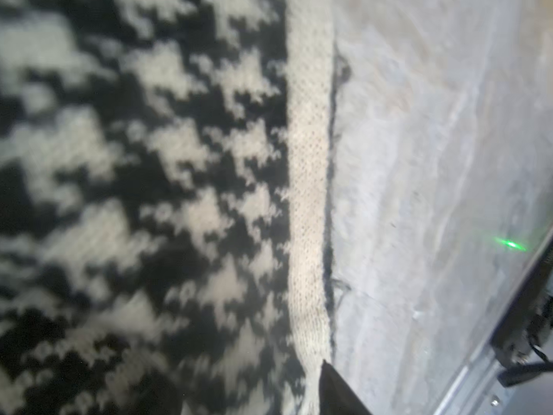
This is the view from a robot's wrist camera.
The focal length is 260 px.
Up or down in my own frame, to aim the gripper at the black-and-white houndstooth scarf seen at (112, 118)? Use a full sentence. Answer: In the gripper frame, pointing straight at the black-and-white houndstooth scarf seen at (112, 118) requires the gripper to move up.
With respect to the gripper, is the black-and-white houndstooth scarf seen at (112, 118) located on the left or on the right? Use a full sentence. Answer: To center on the black-and-white houndstooth scarf seen at (112, 118), the arm must translate left.
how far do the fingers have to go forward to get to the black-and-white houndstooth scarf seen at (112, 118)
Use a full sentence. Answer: The fingertips would come level with the black-and-white houndstooth scarf seen at (112, 118) after a forward move of 0.6 in.
